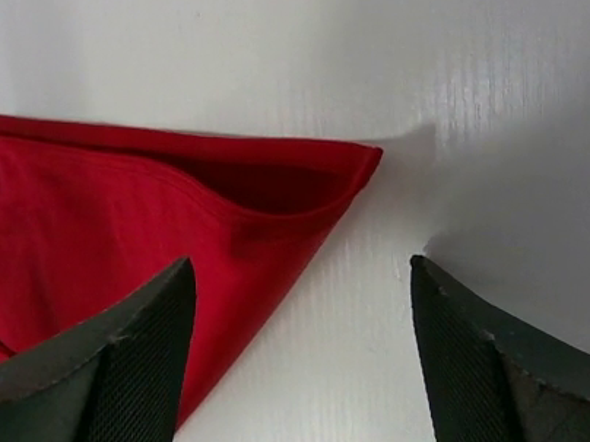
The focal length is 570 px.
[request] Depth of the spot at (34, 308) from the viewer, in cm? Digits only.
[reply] 34.1
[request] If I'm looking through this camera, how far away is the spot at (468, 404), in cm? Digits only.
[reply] 9.2
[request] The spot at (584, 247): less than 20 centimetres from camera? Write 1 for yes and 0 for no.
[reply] 1
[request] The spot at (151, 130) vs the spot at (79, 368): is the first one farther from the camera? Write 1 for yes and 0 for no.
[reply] 1
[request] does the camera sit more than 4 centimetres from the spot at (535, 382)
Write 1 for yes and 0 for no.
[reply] 1
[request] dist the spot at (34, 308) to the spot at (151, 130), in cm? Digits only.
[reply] 18.4
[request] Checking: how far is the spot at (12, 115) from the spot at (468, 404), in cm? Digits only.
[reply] 26.8
